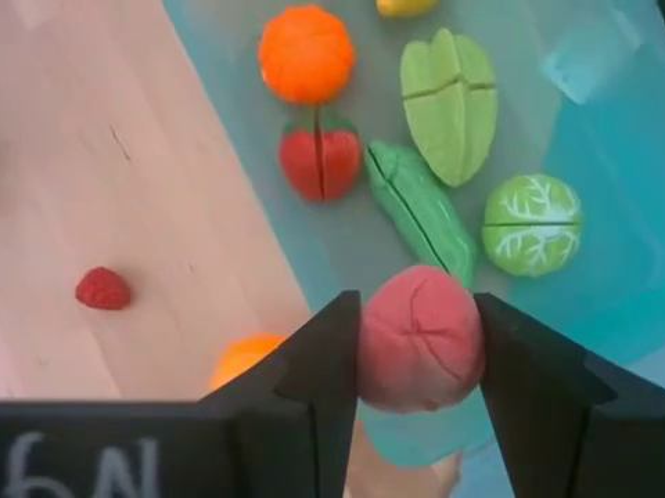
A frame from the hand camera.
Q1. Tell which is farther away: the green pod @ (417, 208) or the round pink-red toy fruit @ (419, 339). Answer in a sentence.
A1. Between the green pod @ (417, 208) and the round pink-red toy fruit @ (419, 339), the greater distance from the camera belongs to the green pod.

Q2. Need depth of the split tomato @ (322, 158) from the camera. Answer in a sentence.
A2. From the lens, the split tomato @ (322, 158) is about 8.9 inches away.

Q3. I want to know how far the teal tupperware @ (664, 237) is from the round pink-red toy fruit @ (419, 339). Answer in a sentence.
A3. From the teal tupperware @ (664, 237) to the round pink-red toy fruit @ (419, 339) it is 8.8 inches.

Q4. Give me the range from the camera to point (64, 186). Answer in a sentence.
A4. Along the camera's viewing axis, point (64, 186) is 11.2 inches out.

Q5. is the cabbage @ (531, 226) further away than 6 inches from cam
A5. yep

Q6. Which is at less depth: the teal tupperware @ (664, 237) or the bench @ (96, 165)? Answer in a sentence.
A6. Checking the teal tupperware @ (664, 237) against the bench @ (96, 165), the one with less depth is the teal tupperware.

